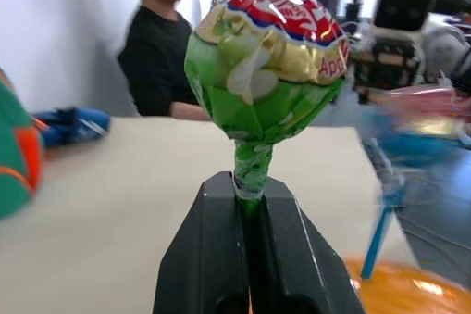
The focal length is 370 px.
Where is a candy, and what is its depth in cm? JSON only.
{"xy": [266, 62], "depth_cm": 6.7}
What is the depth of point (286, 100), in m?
0.07
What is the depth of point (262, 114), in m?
0.07
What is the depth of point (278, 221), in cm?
7.2
